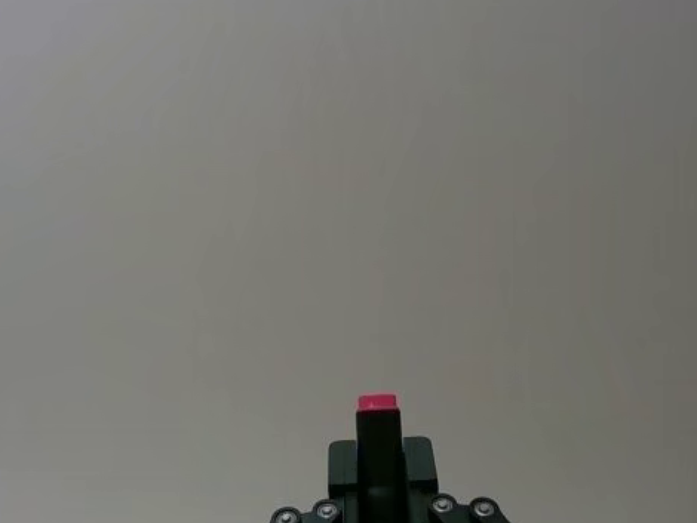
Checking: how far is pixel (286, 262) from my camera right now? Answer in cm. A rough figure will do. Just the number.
35
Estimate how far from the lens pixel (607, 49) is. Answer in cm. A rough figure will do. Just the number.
28
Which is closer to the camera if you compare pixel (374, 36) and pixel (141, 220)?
pixel (374, 36)
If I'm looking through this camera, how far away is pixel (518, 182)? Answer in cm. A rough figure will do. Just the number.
31
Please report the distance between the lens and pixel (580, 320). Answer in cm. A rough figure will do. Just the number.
32
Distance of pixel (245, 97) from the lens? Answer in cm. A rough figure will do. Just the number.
33
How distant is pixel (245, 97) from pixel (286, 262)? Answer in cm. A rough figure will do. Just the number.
10
